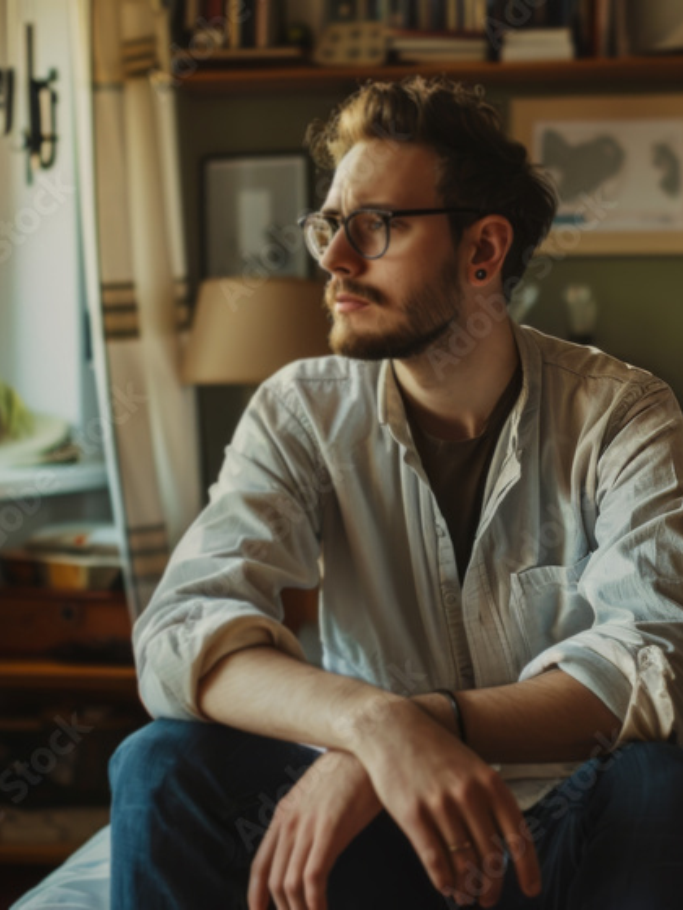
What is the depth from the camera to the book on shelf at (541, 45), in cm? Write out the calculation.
Edge pixels: (499, 47), (574, 45)
Real size across the view: about 17.3 cm
Apparent size = sqrt((574 - 499)^2 + (47 - 45)^2) = 75 px
Focal length: about 1210 px
Distance from the camera = focal length * real size / apparent size = 1210 * 17.3 / 75 = 279.1 cm
